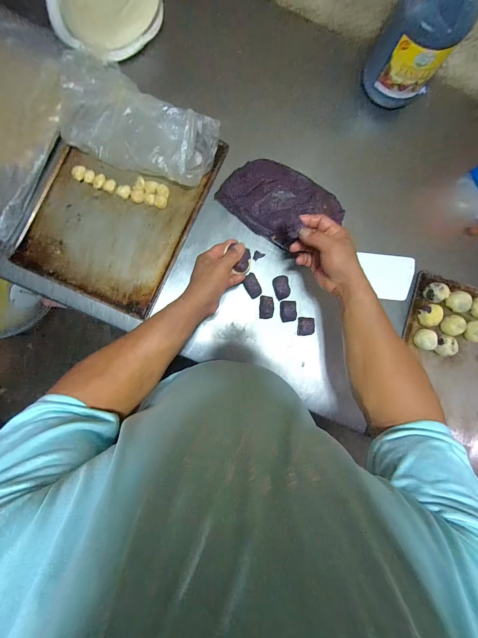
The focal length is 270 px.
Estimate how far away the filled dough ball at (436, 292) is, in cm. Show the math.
Opposite edges: (422, 292), (450, 292)
Physical size ≈ 6.5 cm
Size in pixels = 450 - 422 = 28 px
Depth = focal length * physical size / size in pixels = 270 * 6.5 / 28 = 62.7 cm
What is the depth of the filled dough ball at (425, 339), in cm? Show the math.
Opposite edges: (412, 339), (437, 339)
Physical size ≈ 5.7 cm
Size in pixels = 437 - 412 = 25 px
Depth = focal length * physical size / size in pixels = 270 * 5.7 / 25 = 61.6 cm
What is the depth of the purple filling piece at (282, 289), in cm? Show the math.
Opposite edges: (278, 275), (285, 299)
Physical size ≈ 5.5 cm
Size in pixels = sqrt((285 - 278)^2 + (299 - 275)^2) = 25 px
Depth = focal length * physical size / size in pixels = 270 * 5.5 / 25 = 59.4 cm
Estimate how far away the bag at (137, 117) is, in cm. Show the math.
Opposite edges: (61, 86), (213, 162)
Physical size ≈ 35.8 cm
Size in pixels = sqrt((213 - 61)^2 + (162 - 86)^2) = 170 px
Depth = focal length * physical size / size in pixels = 270 * 35.8 / 170 = 56.9 cm
